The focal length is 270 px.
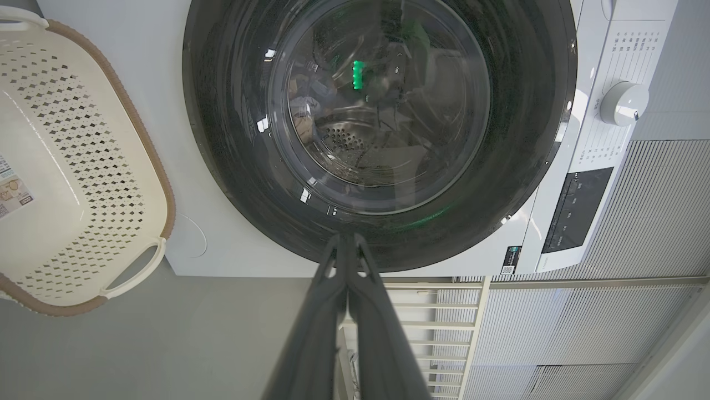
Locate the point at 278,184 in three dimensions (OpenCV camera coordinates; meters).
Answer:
(-0.108, -0.016, 0.388)

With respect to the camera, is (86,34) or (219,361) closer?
(86,34)

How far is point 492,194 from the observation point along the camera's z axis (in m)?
0.355

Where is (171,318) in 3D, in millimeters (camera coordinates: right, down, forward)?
(-387, 262, 564)

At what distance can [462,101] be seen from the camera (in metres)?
0.351

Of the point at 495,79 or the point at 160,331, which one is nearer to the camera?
the point at 495,79

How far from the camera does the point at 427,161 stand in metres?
0.393

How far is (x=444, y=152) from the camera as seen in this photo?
0.382 meters

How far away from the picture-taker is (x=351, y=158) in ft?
1.376

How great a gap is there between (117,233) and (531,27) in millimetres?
589

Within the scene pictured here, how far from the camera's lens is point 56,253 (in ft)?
1.128

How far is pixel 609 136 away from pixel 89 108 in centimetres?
67.5

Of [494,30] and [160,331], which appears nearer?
[494,30]

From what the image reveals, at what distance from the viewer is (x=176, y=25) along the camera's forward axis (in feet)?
1.039

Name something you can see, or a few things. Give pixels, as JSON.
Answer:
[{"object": "dial", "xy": [624, 102]}]

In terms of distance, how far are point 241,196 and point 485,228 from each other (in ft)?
1.136

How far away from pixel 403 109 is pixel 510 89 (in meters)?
0.133

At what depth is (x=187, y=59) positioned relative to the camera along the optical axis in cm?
30.5
